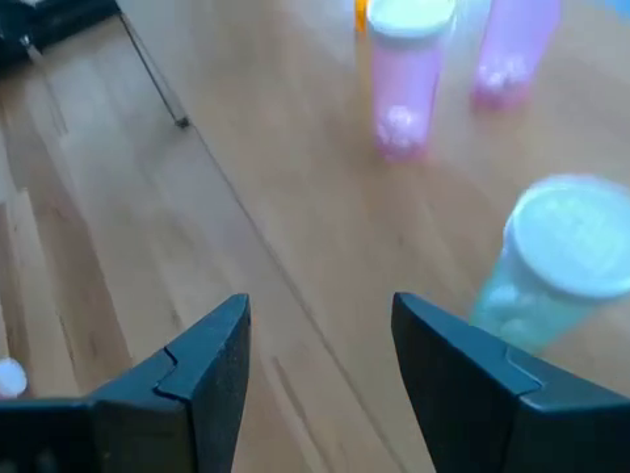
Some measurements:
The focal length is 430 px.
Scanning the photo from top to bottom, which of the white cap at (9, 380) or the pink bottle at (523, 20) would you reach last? the white cap
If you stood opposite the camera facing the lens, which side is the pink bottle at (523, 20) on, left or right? left
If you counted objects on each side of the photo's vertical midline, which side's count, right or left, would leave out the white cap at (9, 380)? right
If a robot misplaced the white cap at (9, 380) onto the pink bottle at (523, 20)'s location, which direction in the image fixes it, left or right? left
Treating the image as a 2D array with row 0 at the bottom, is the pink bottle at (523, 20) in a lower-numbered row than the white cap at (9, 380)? no
